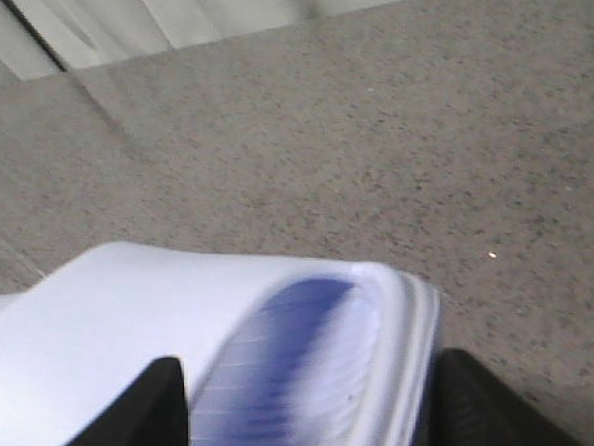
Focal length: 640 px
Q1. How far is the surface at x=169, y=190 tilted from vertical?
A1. roughly 90°

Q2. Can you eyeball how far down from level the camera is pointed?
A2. roughly 37°

